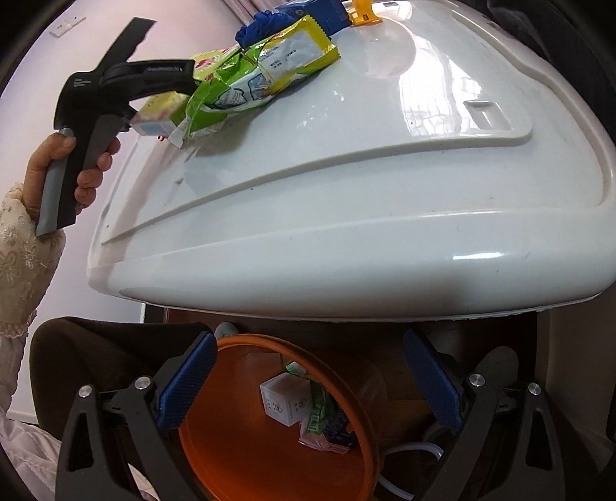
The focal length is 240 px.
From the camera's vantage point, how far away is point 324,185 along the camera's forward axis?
4.36 inches

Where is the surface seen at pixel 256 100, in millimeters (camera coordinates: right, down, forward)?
(-42, -130, 148)

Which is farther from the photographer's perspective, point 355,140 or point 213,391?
point 213,391

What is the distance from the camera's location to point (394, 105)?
0.345 ft

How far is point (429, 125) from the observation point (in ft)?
0.303

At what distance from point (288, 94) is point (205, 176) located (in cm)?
9.5

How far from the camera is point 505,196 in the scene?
0.069 metres

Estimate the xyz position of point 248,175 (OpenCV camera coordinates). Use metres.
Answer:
(-0.039, -0.058, 0.139)

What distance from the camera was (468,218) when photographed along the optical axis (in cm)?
7.5

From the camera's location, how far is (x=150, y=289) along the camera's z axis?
0.164 meters

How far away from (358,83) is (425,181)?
0.097 metres

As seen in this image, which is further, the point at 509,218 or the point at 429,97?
the point at 429,97

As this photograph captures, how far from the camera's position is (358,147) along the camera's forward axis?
0.107 m

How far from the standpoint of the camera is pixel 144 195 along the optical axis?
0.231 m

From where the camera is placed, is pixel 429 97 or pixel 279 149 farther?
pixel 279 149

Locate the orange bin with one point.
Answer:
(269, 454)

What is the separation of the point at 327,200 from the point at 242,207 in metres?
0.055

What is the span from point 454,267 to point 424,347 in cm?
3.7
